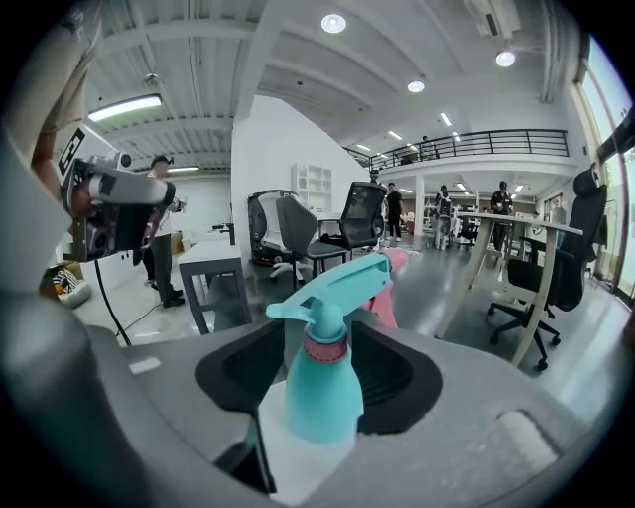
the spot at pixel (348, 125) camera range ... 5.96 metres
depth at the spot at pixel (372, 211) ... 1.39 metres
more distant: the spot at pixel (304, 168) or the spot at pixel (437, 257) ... the spot at pixel (304, 168)
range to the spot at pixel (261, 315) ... 0.98 metres
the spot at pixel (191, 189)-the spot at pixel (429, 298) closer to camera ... the spot at pixel (429, 298)
